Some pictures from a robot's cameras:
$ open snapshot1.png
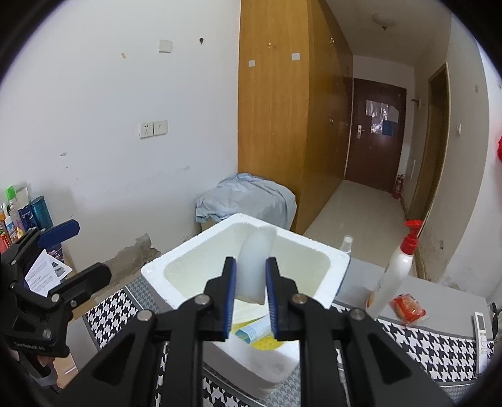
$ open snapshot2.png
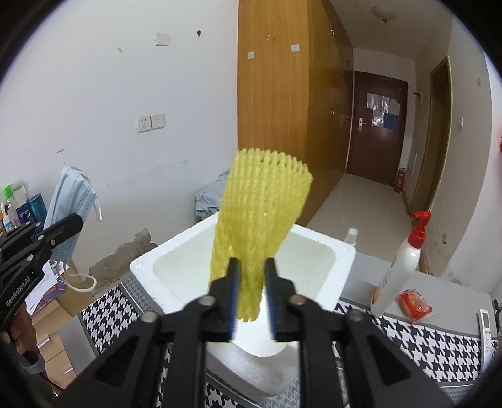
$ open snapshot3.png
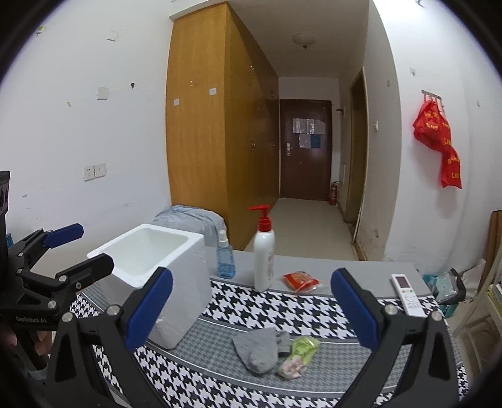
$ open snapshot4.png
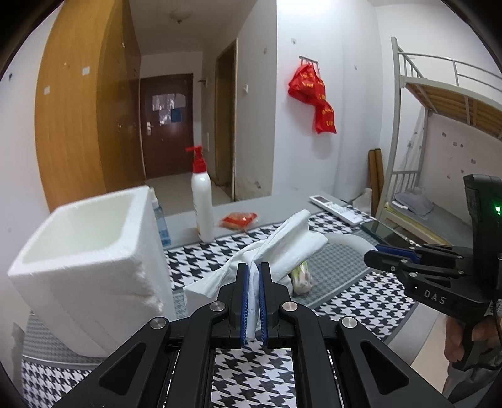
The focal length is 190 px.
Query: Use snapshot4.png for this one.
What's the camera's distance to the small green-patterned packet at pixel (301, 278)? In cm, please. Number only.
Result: 27.4
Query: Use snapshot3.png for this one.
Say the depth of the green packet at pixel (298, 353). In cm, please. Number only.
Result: 22.2
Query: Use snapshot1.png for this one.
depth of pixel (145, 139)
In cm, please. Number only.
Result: 87.4
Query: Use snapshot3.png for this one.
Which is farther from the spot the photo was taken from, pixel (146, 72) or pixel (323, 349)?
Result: pixel (146, 72)
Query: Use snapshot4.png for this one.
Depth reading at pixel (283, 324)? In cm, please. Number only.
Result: 7.2
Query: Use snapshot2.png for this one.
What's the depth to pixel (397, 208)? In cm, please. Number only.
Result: 214.1
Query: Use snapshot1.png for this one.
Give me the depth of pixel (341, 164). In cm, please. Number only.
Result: 286.2
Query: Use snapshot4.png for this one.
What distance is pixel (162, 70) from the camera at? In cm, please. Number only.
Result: 249.0
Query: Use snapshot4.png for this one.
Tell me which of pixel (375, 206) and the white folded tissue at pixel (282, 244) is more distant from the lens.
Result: pixel (375, 206)
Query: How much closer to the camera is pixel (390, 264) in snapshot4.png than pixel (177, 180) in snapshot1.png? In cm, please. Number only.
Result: 100.8
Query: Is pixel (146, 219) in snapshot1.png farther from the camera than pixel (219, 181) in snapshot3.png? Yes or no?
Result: No.
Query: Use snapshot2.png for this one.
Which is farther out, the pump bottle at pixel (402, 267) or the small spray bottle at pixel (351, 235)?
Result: small spray bottle
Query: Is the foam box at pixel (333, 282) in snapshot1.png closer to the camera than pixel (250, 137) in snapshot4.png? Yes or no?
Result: Yes.
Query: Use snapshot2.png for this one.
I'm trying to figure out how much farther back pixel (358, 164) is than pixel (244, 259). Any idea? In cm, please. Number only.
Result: 301.2
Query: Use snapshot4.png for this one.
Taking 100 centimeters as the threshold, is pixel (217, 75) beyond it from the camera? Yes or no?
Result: Yes.
